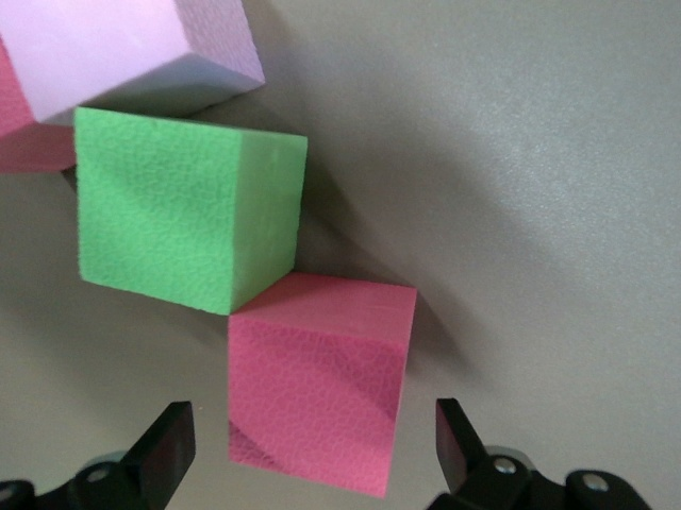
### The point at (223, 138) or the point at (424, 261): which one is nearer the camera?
Of the point at (424, 261) and the point at (223, 138), the one nearer the lens is the point at (223, 138).

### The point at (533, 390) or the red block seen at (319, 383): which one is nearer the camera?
Of the red block seen at (319, 383) and the point at (533, 390), the one nearer the lens is the red block seen at (319, 383).

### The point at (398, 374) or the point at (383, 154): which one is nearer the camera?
Of the point at (383, 154) and the point at (398, 374), the one nearer the lens is the point at (398, 374).

